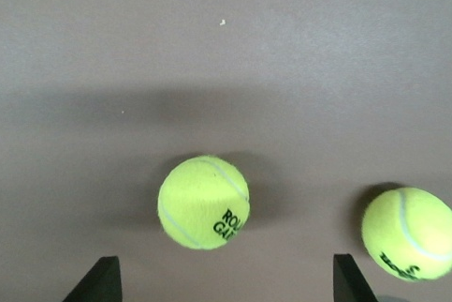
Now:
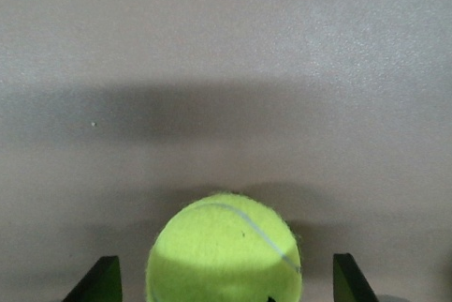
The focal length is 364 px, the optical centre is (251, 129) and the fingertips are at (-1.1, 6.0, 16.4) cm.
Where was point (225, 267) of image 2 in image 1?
[204, 191]
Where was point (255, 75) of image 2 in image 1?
[226, 84]
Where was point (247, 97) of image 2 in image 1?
[221, 97]
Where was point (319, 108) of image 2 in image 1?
[266, 105]
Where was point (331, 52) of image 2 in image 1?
[274, 71]
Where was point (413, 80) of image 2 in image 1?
[324, 90]
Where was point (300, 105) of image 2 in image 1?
[254, 103]
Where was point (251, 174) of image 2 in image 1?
[222, 146]
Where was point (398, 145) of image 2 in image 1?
[314, 130]
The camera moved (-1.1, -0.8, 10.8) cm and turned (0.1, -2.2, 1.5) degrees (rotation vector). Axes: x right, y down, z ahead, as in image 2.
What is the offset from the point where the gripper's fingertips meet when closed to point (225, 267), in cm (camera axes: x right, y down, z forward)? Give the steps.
Same point in image 1: (204, 191)
Lens distortion: small
Corrected for the turn = (204, 191) rotated by (-0.1, 2.2, -1.5) degrees = (220, 192)
Parallax in y = 192 − 267 = -75 px
Pixels from centre = 192 − 129 = 63 px
Depth = (focal length × move down − pixels from centre × move ahead) / parallax = (364 × (-0.8) − 63 × 10.8) / (-75) = (-291.2 − 680.4) / (-75) = -971.6 / (-75) = 13.0 cm
Right of the camera = (x − centre x) × depth / focal length = (225 − 251) × 13.0 / 364 = -0.9 cm
Down from the camera = (y − centre y) × depth / focal length = (267 − 129) × 13.0 / 364 = 4.9 cm
From the fingertips = (right, down, depth) − fingertips = (-0.9, 4.9, 13.0) − (-1.1, 6.0, 16.4) = (0.2, -1.1, -3.4) cm
Between the fingers? maybe
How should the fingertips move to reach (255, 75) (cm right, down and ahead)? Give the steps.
Same point in image 1: (226, 84)
Lens distortion: small
Corrected for the turn = (226, 84) rotated by (-0.1, 2.2, -1.5) degrees = (239, 85)
Parallax in x = 239 − 255 = -16 px
Pixels from centre = 239 − 251 = -12 px
Depth = (focal length × move right − pixels from centre × move ahead) / parallax = (364 × (-1.1) − (-12) × 10.8) / (-16) = (-400.4 − (-129.6)) / (-16) = -270.8 / (-16) = 16.9 cm
Right of the camera = (x − centre x) × depth / focal length = (255 − 251) × 16.9 / 364 = 0.2 cm
Down from the camera = (y − centre y) × depth / focal length = (75 − 129) × 16.9 / 364 = -2.5 cm
From the fingertips = (right, down, depth) − fingertips = (0.2, -2.5, 16.9) − (-1.1, 6.0, 16.4) = (1.3, -8.5, 0.5) cm
Between the fingers? no
